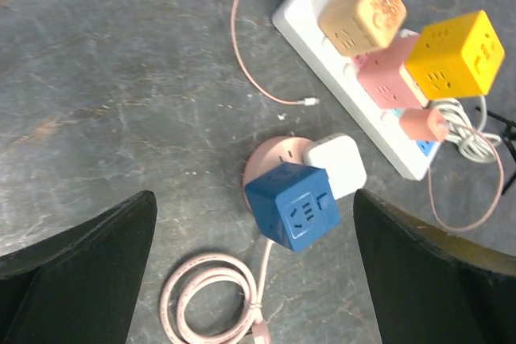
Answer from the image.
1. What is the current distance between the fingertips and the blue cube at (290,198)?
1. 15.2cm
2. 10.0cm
1
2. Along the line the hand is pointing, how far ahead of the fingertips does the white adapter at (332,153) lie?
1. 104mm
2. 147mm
2
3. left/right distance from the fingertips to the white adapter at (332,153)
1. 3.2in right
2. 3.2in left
1
